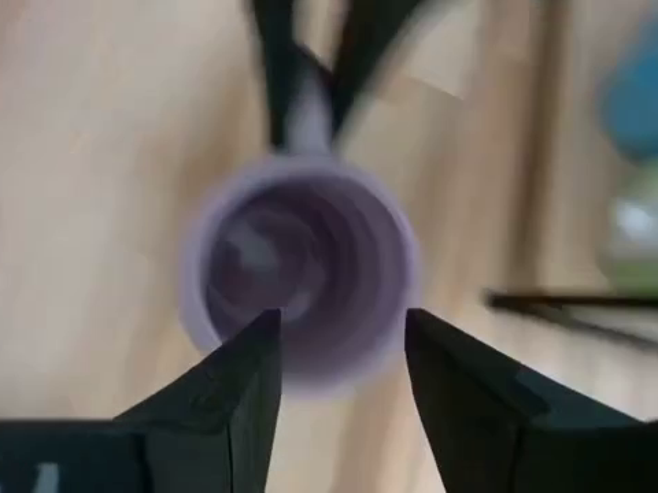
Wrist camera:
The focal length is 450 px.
**Question:** The point at (576, 386) closer than the point at (366, 277)? True or false?
**Answer:** false

**Question:** I'm trying to tell which is farther from the camera, the point at (8, 323) or the point at (106, 28).
**Answer:** the point at (106, 28)

**Question:** depth of the point at (93, 244)
**Answer:** 22.2cm

